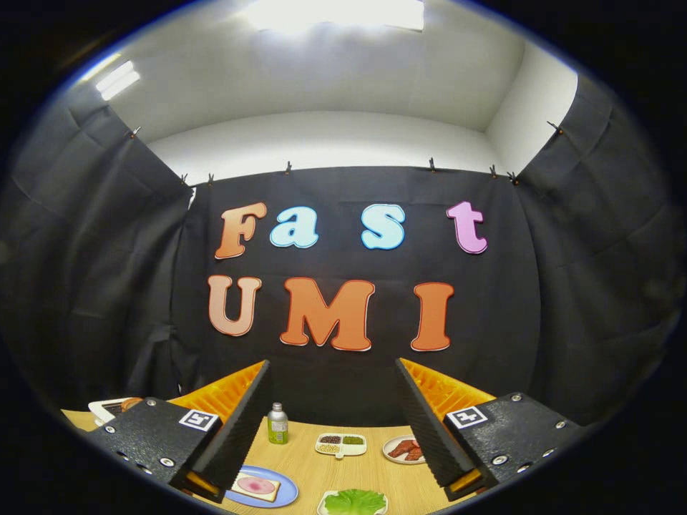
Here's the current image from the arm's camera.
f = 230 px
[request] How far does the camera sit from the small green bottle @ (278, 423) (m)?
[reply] 0.506 metres.
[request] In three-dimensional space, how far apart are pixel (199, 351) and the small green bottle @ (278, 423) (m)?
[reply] 0.742 metres.
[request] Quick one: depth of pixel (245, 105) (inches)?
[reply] 67.9 inches.
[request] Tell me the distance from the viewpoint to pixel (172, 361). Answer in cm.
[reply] 89.8 centimetres.
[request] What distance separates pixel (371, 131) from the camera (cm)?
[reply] 181.8 centimetres.
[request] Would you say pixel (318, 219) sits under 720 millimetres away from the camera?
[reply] No.
